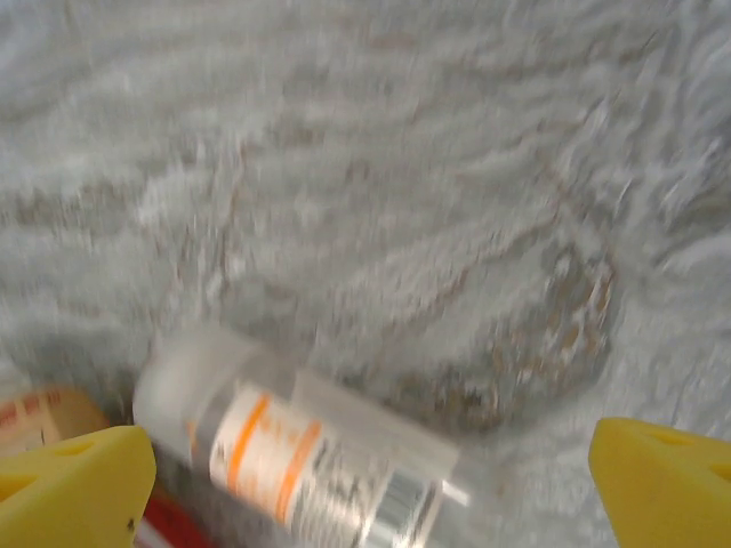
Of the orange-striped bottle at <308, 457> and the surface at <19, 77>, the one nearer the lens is the orange-striped bottle at <308, 457>.
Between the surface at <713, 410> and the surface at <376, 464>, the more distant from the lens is the surface at <713, 410>.
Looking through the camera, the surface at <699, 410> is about 7.3 inches away.
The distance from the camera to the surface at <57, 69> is 13.1 inches.
